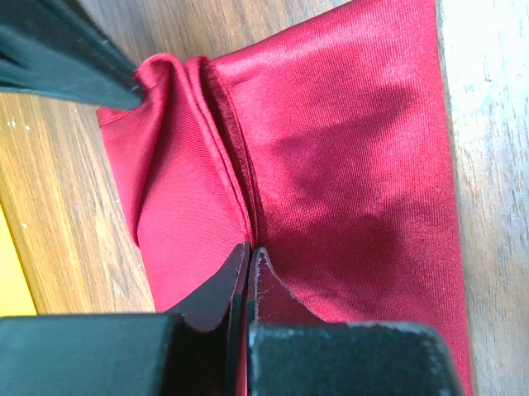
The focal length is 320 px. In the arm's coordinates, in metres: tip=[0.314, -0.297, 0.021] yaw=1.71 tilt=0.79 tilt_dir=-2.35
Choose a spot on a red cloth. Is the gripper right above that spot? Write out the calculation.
Red cloth: pixel (298, 144)
Where the gripper would land: (252, 253)
Offset right in the picture ≈ 0.021 m
Offset up in the picture ≈ 0.051 m
Picture right, in the arm's axes = (cos(yaw), sin(yaw)) = (cos(1.71), sin(1.71)) = (-0.139, 0.990)
Picture up, in the arm's axes = (-sin(yaw), cos(yaw)) = (-0.990, -0.139)
Move = offset right · picture right + offset up · picture up = 0.021 · (-0.139, 0.990) + 0.051 · (-0.990, -0.139) = (-0.053, 0.014) m
Target = tip + move = (0.314, -0.297) + (-0.053, 0.014) = (0.261, -0.283) m
Length of the move = √((-0.053)² + 0.014²) = 0.055 m
Lined up (within 0.02 m)? 0.055 ≥ 0.02, so no
